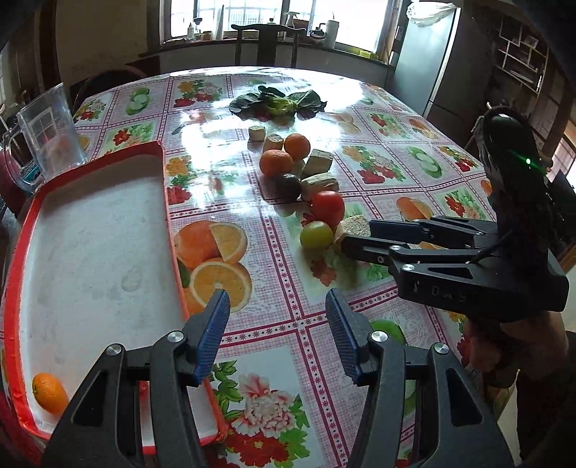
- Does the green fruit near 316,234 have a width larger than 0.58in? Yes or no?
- yes
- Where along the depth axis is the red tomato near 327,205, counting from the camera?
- about 7.7in
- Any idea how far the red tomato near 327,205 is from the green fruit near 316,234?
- about 1.3in
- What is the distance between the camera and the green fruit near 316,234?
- about 7.0in
